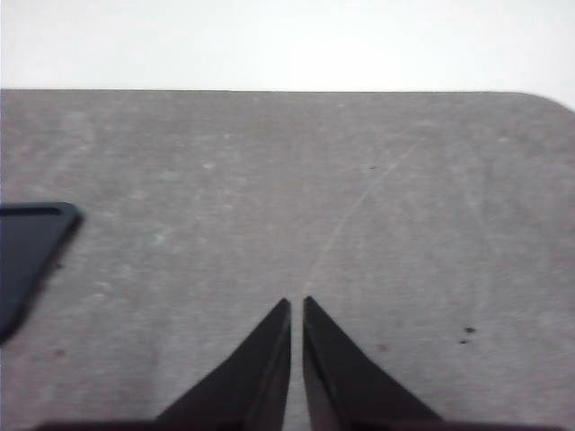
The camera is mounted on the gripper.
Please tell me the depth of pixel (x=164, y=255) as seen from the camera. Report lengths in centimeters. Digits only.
32.4

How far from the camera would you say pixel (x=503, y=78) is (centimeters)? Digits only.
71.7

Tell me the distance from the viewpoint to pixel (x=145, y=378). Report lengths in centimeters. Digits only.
23.3

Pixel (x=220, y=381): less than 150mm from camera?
Yep.

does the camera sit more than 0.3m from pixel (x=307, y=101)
Yep.

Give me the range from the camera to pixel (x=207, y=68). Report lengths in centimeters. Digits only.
67.2

